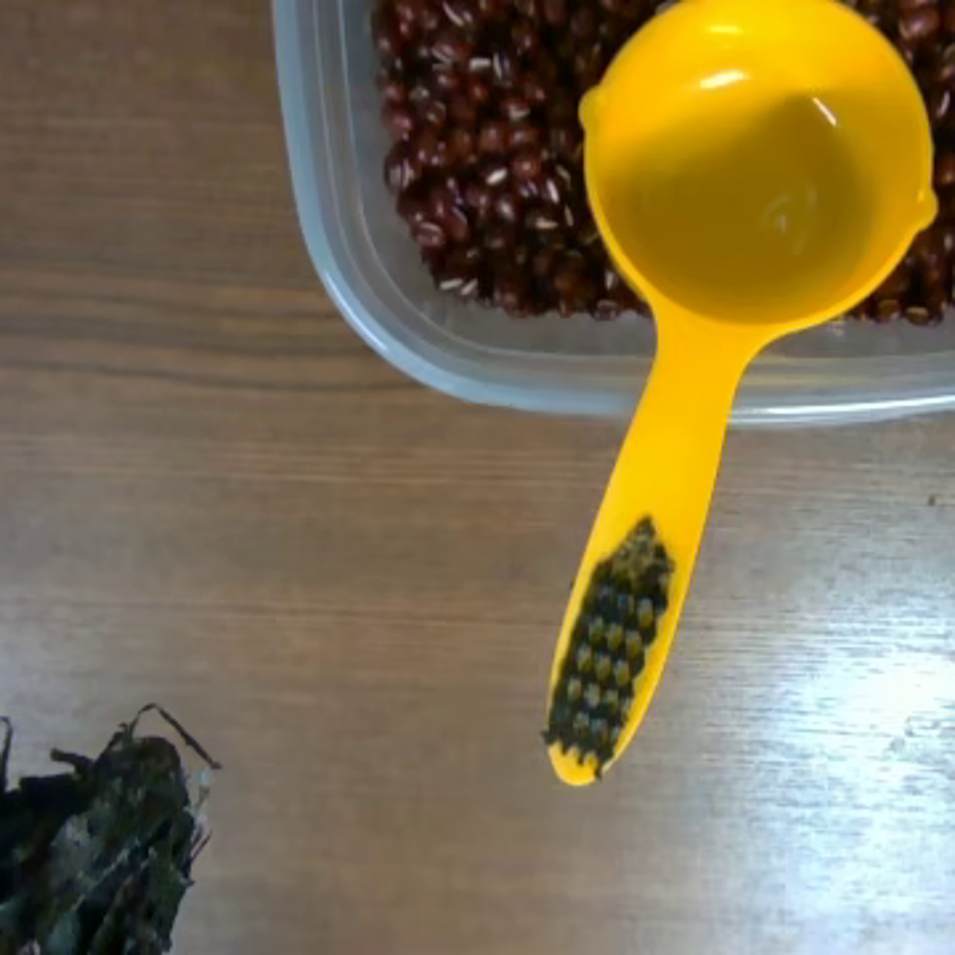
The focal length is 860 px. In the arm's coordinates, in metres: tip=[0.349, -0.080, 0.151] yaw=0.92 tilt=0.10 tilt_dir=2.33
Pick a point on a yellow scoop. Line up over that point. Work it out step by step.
Yellow scoop: pixel (760, 147)
Spot straight below the gripper: (603, 543)
Error right in the image ≈ 0.029 m
Error up in the image ≈ 0.070 m
Image right, in the arm's axes = (cos(yaw), sin(yaw)) = (cos(0.92), sin(0.92)) = (0.606, 0.796)
Image up, in the arm's axes = (-sin(yaw), cos(yaw)) = (-0.796, 0.606)
Move = error right * image right + error up * image up = 0.029 * (0.606, 0.796) + 0.070 * (-0.796, 0.606) = (-0.038, 0.066) m
Target = tip + move = (0.349, -0.080) + (-0.038, 0.066) = (0.311, -0.014) m
Length of the move = sqrt((-0.038)^2 + 0.066^2) = 0.076 m
Lined up already (within 0.02 m)? 0.076 >= 0.02, so no
